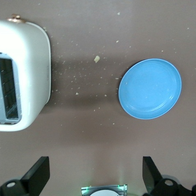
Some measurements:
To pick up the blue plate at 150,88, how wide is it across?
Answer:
about 7.8 inches
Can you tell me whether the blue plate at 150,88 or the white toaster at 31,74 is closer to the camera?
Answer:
the white toaster
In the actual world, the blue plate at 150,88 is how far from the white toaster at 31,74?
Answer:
about 13.7 inches
